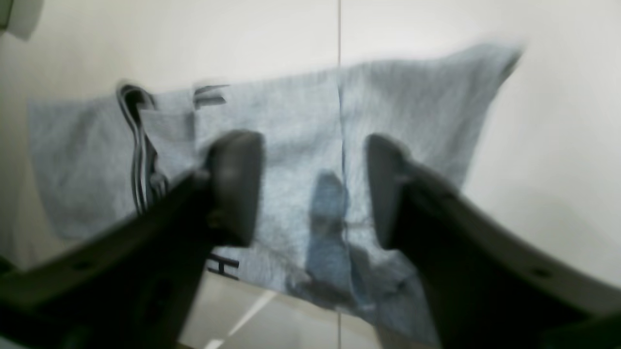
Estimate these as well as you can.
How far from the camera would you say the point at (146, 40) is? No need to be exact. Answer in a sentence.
In this image, the depth of the point at (146, 40) is roughly 26 centimeters.
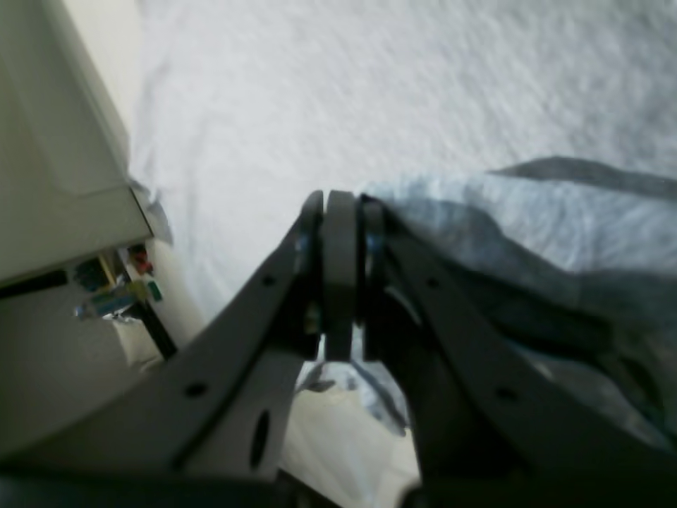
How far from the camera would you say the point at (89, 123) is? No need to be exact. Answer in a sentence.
In this image, the depth of the point at (89, 123) is roughly 69 centimeters.
